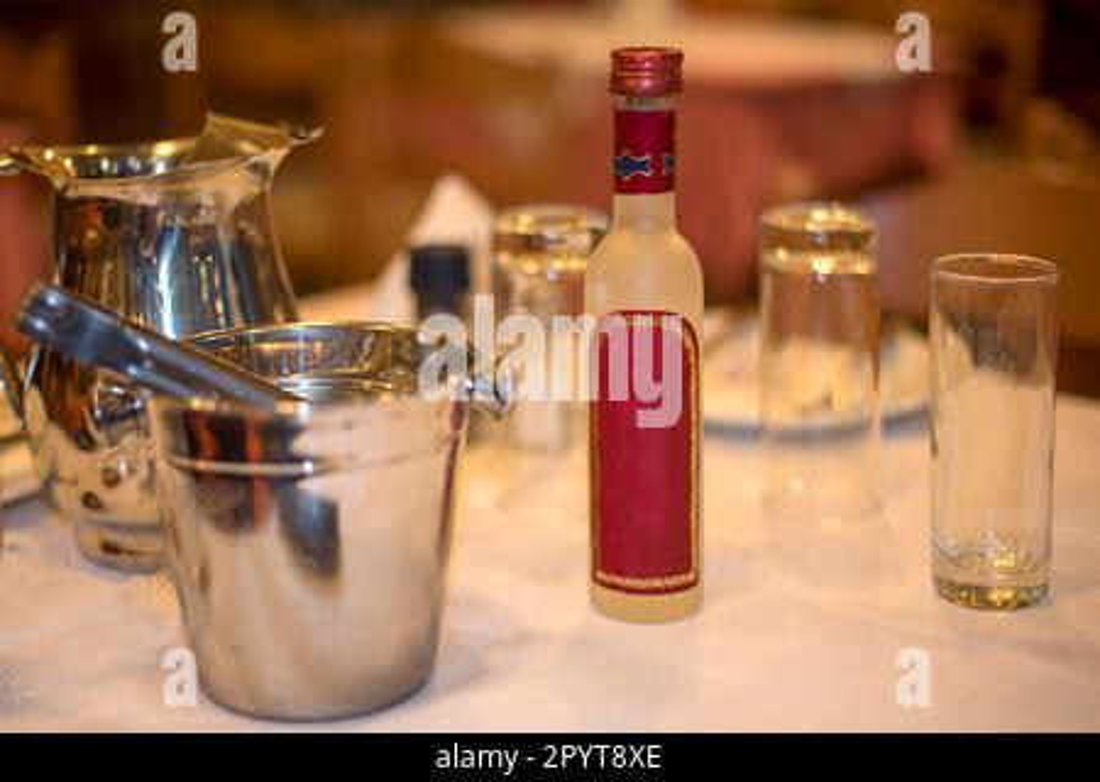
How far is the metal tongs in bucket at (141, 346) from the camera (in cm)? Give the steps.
Edges: (25, 298), (274, 407)
Physical size ≈ 11.4 cm
Size in pixels = sqrt((274 - 25)^2 + (407 - 298)^2) = 272 px
Focal length ≈ 1660 px
Distance = focal length * physical size / size in pixels = 1660 * 11.4 / 272 = 69.6 cm
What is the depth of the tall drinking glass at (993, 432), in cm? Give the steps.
Edges: (996, 253), (987, 610)
Physical size ≈ 18.1 cm
Size in pixels = sqrt((996 - 987)^2 + (610 - 253)^2) = 357 px
Distance = focal length * physical size / size in pixels = 1660 * 18.1 / 357 = 84.2 cm
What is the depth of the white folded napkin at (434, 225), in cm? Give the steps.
Edges: (465, 178), (382, 320)
Physical size ≈ 13.0 cm
Size in pixels = sqrt((465 - 382)^2 + (320 - 178)^2) = 164 px
Distance = focal length * physical size / size in pixels = 1660 * 13.0 / 164 = 131.6 cm
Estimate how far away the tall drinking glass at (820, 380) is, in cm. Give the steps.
Edges: (820, 202), (820, 520)
Physical size ≈ 20.5 cm
Size in pixels = 520 - 202 = 318 px
Distance = focal length * physical size / size in pixels = 1660 * 20.5 / 318 = 107.0 cm
